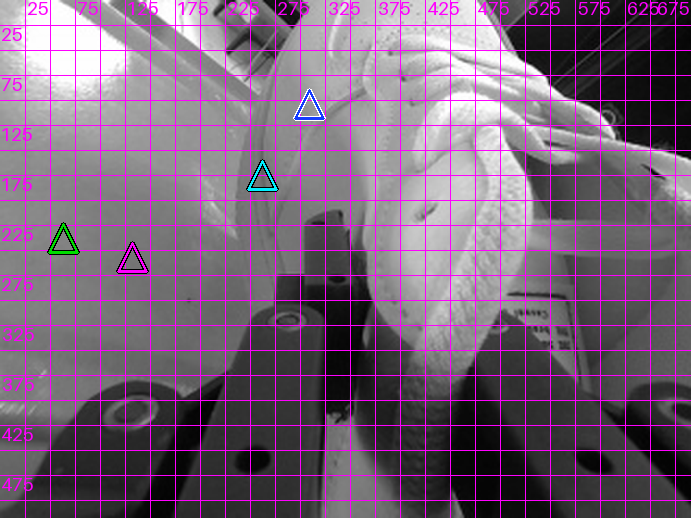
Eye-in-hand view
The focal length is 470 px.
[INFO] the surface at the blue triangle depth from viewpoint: 13 cm
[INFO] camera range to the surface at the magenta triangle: 17 cm
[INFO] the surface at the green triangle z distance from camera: 15 cm
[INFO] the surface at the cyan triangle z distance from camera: 15 cm
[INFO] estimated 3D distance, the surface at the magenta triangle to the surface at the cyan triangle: 6 cm
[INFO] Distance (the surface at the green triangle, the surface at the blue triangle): 9 cm
